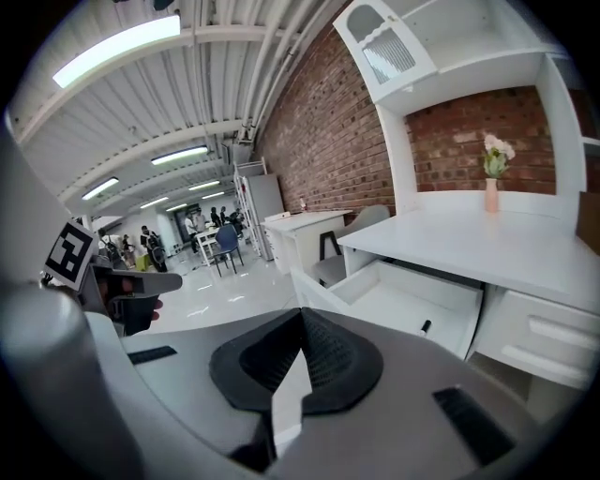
**Camera-to-drawer at pixel (412, 294) range?
[a] 0.36 m
[b] 0.64 m**
[a]

**Work out which of the spot at pixel (395, 305) and the spot at pixel (287, 170) is closer to the camera.
[a] the spot at pixel (395, 305)
[b] the spot at pixel (287, 170)**
[a]

**The spot at pixel (204, 206) vs the spot at pixel (257, 146), which is nearer the lens?
[a] the spot at pixel (257, 146)
[b] the spot at pixel (204, 206)**
[a]

**For the log: distance between the drawer at pixel (412, 294) and the spot at pixel (287, 170)?
[a] 3.51 m
[b] 5.75 m
[c] 2.14 m
[d] 1.31 m**
[c]

**Is the spot at pixel (380, 155) or is the spot at pixel (226, 120) the farther one from the camera?
[a] the spot at pixel (226, 120)
[b] the spot at pixel (380, 155)**
[a]

**The spot at pixel (396, 200) is how far from the camera?
[a] 0.54 m
[b] 0.28 m
[c] 0.14 m
[d] 1.05 m**
[a]

